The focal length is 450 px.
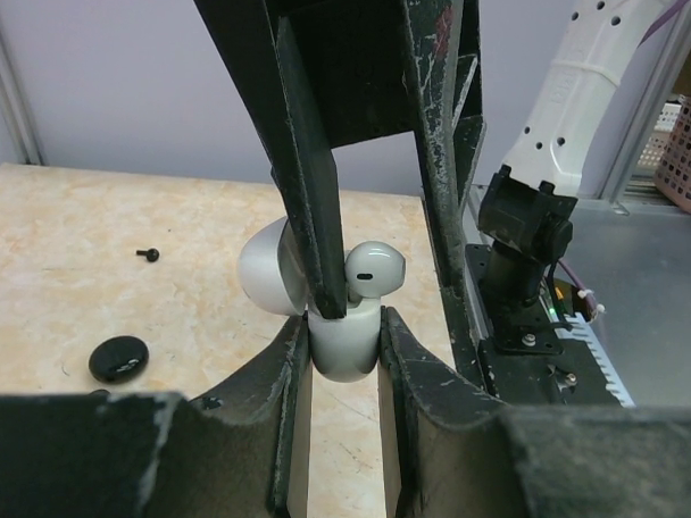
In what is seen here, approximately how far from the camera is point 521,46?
26.02 inches

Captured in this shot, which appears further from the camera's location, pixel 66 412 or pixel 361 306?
pixel 361 306

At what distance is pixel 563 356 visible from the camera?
0.448m

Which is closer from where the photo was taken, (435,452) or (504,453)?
(504,453)

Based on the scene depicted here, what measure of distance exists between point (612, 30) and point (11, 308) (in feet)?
2.044

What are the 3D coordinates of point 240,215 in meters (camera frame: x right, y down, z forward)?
(-0.154, -0.064, 0.650)

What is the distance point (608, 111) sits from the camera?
0.697 meters

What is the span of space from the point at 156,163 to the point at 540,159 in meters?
0.648

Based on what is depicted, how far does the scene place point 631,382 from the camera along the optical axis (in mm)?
430

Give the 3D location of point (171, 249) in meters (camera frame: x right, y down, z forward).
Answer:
(-0.222, -0.012, 0.564)

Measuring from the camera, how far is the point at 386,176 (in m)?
0.785

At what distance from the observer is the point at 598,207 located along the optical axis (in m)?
0.749

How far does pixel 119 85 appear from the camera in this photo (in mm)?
720

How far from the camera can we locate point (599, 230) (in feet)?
2.246

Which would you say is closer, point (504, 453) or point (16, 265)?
point (504, 453)

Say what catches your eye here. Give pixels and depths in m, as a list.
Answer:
- case (346,356): 0.117 m

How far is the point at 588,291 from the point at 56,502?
0.594 metres

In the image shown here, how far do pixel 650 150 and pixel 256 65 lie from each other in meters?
0.909
